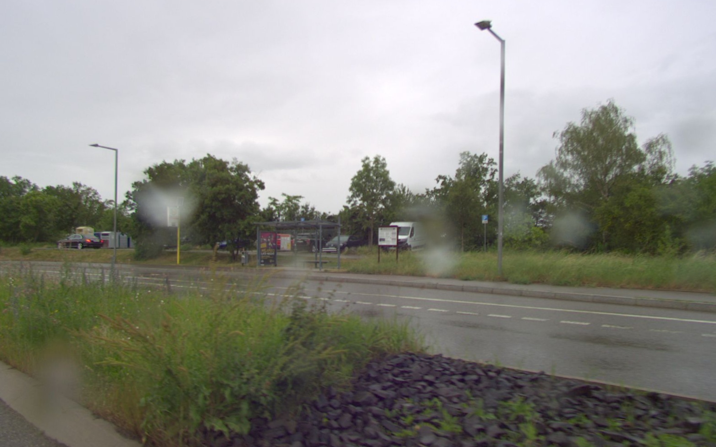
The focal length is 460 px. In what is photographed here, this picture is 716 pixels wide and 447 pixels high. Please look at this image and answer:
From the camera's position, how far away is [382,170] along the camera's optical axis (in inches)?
1408

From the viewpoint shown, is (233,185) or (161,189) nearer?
(233,185)

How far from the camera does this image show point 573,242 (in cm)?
3650

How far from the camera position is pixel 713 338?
6.95 meters

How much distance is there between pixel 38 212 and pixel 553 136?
53.2m

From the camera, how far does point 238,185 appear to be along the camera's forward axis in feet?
89.4

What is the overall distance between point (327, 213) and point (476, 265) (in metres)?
29.1

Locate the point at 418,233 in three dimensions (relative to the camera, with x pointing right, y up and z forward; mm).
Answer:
(4655, -804, 35367)

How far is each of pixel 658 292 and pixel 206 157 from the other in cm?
2608

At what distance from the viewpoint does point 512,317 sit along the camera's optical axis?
9106 mm

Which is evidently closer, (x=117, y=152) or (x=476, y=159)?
(x=117, y=152)

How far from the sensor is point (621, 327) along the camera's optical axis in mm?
7940

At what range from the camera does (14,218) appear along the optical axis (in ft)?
170

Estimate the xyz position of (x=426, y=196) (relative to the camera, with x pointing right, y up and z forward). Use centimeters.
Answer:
(935, 354, 6264)

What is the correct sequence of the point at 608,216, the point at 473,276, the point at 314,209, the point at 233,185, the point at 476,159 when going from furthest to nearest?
the point at 476,159, the point at 314,209, the point at 608,216, the point at 233,185, the point at 473,276

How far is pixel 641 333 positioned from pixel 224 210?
76.7 feet

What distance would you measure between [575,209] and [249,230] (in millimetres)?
27225

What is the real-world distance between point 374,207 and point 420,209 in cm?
539

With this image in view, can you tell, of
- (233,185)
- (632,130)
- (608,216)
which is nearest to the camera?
(233,185)

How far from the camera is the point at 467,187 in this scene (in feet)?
129

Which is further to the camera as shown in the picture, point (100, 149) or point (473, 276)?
point (100, 149)

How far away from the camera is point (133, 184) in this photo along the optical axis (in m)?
31.5

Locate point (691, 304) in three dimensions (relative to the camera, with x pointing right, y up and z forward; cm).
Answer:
(717, -171, 1000)
